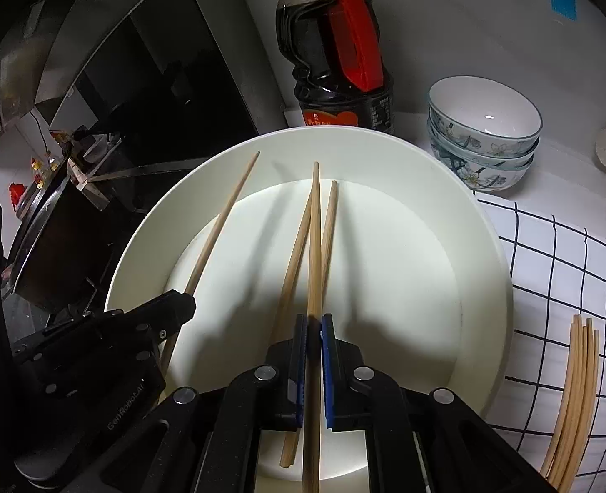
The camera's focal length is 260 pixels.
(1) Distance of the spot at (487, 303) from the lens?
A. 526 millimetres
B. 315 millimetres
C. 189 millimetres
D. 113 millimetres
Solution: D
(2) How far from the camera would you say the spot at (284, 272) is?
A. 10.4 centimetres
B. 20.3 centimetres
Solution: B
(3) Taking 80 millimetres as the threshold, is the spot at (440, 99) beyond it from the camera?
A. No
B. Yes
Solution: B
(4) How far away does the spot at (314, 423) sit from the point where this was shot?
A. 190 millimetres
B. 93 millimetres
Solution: B
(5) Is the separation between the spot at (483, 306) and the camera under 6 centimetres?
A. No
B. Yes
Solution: A
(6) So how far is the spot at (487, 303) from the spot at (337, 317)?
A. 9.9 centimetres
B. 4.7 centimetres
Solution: A
